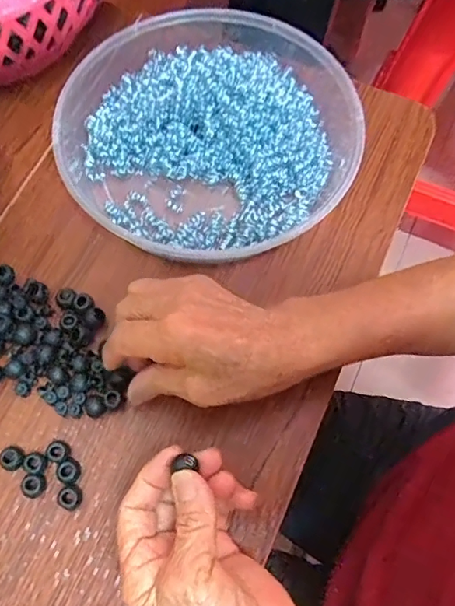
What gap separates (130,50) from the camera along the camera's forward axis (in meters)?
0.438

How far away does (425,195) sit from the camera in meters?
0.948

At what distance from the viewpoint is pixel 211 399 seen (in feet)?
0.912

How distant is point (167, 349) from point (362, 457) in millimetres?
275

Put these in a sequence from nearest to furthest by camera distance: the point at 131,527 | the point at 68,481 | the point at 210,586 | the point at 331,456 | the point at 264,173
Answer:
the point at 210,586 → the point at 131,527 → the point at 68,481 → the point at 264,173 → the point at 331,456

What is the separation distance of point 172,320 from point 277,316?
6.4 cm

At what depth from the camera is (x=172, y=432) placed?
32.5cm

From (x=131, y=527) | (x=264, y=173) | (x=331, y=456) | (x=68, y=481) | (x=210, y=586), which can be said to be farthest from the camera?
(x=331, y=456)

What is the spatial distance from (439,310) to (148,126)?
0.834ft

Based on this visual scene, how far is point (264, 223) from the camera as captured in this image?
15.01 inches

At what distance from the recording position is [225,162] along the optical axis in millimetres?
397

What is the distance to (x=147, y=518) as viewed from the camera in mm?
252

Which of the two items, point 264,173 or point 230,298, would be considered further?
point 264,173

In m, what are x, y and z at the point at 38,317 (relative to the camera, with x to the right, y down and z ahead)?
(-0.137, 0.012, 0.340)

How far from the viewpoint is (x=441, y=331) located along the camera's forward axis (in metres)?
0.318

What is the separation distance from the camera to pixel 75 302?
34.2cm

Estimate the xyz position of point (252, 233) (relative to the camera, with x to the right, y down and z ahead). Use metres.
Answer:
(0.016, -0.049, 0.377)

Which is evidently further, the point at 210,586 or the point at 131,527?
the point at 131,527

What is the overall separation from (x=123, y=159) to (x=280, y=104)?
12.6cm

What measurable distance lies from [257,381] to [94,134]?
0.820 feet

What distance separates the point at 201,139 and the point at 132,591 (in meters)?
0.319

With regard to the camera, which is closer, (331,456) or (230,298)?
(230,298)

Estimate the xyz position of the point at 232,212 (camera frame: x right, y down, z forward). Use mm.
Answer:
(1, -67, 390)
